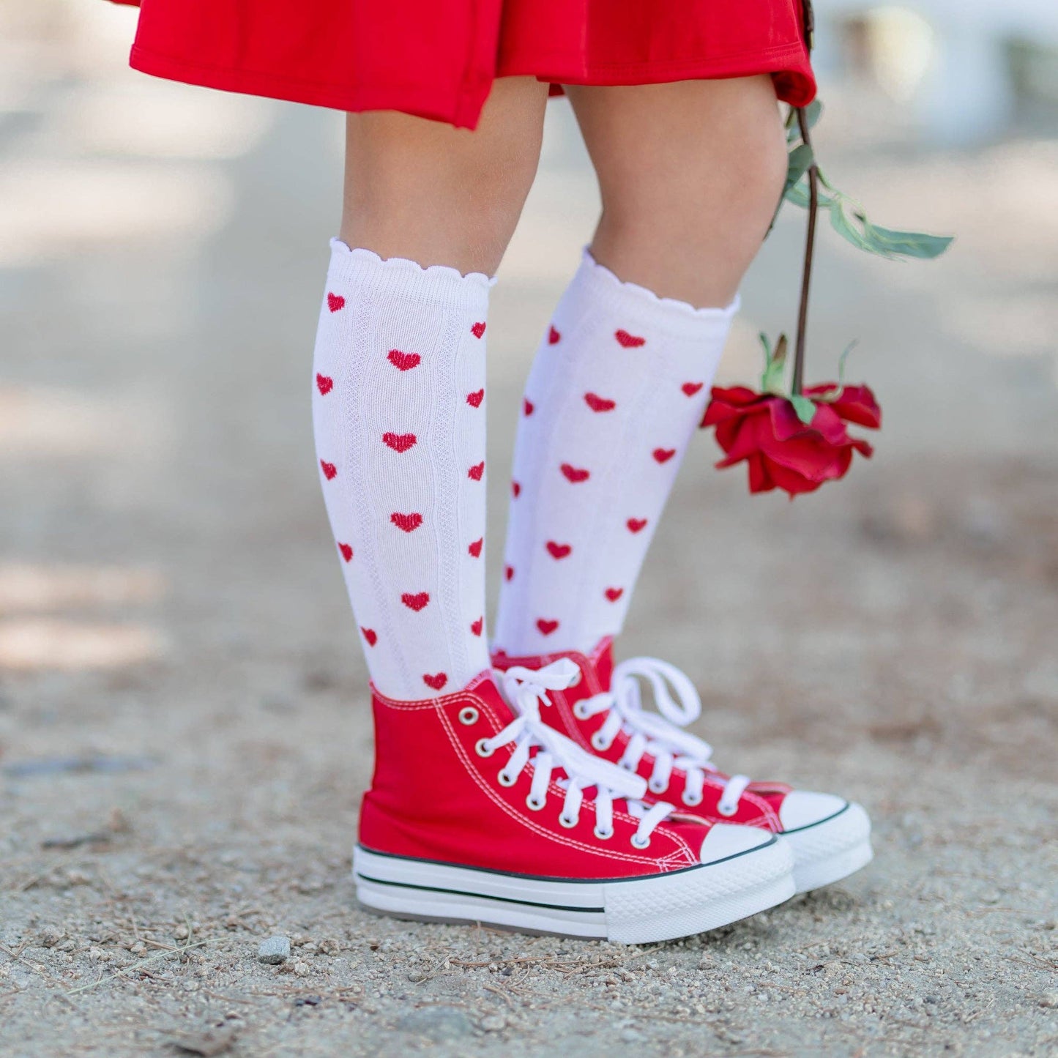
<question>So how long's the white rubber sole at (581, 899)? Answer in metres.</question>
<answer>~0.216 metres.</answer>
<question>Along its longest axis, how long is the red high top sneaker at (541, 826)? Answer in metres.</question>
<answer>~0.218 metres.</answer>
